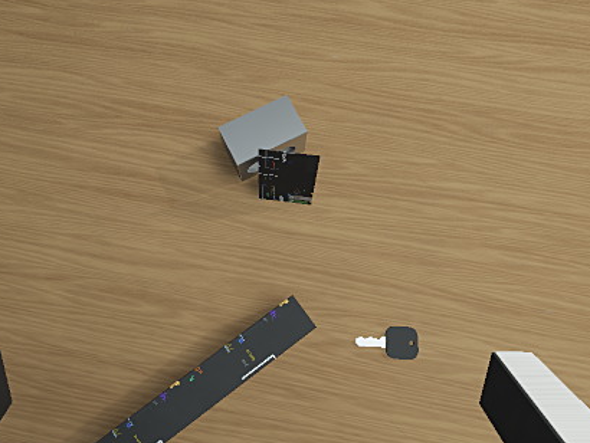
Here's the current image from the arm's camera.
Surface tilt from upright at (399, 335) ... 90 degrees
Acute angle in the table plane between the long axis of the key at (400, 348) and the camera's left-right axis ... 1 degree
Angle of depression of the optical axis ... 77 degrees
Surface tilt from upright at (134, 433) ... 90 degrees
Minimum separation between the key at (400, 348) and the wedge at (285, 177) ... 0.13 meters
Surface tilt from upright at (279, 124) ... 90 degrees
